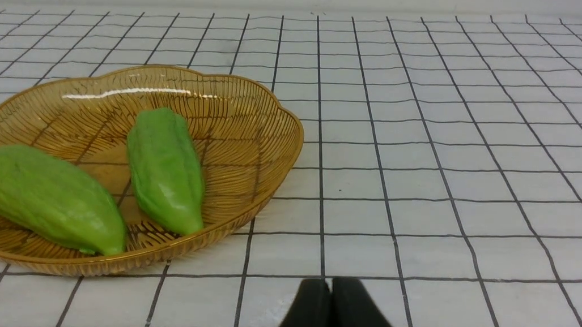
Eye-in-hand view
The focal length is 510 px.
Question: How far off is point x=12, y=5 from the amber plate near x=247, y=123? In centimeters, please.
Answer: It's about 50.3 centimeters.

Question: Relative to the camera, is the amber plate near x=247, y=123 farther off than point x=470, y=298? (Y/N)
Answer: Y

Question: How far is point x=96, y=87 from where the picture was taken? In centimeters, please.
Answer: 46.1 centimeters from the camera.

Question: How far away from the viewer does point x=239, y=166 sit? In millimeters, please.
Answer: Point x=239, y=166 sits about 406 millimeters away.

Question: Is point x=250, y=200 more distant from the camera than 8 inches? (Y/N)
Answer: Y

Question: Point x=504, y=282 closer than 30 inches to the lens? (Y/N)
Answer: Y

